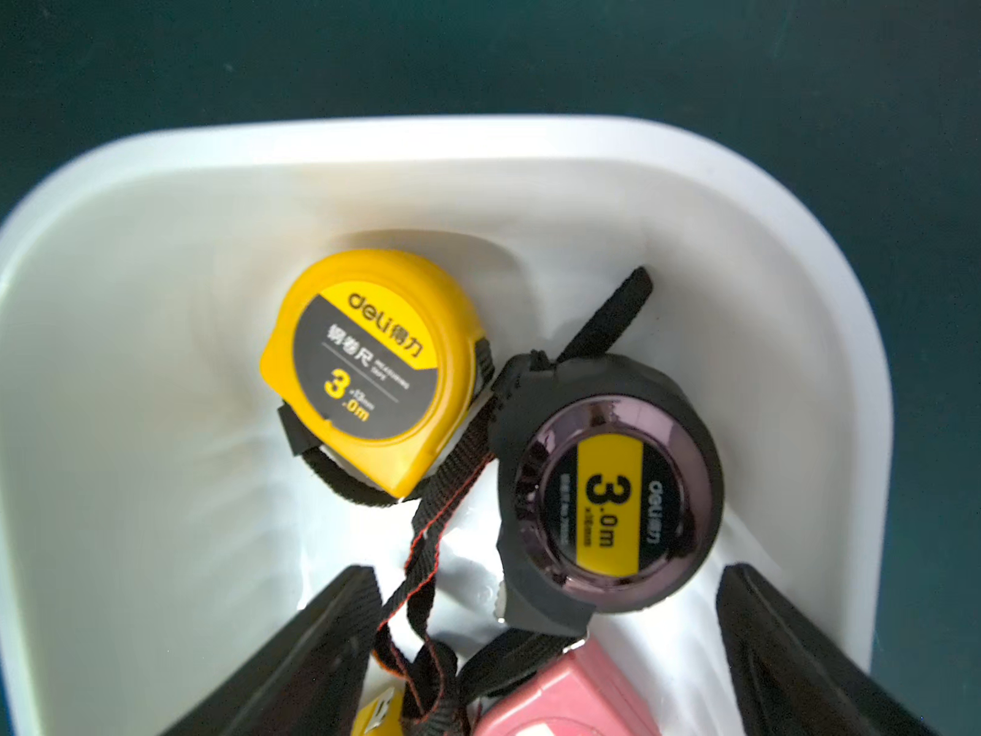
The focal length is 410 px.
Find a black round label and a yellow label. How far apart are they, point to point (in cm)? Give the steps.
Black round label: pixel (610, 497), depth ~ 9.7 cm
Yellow label: pixel (606, 453), depth ~ 9.6 cm
Gap in the image plane ~ 1.0 cm
Depth gap = 9.7 - 9.6 = 0.1 cm
Straight-line distance = sqrt(gap in the image plane**2 + depth gap**2) = sqrt(1.0**2 + 0.1**2) = 1.0 cm
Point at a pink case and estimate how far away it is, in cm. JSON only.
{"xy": [577, 698], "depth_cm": 12.7}
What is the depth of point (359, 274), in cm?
10.4
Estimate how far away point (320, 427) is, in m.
0.109
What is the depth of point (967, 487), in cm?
13.6
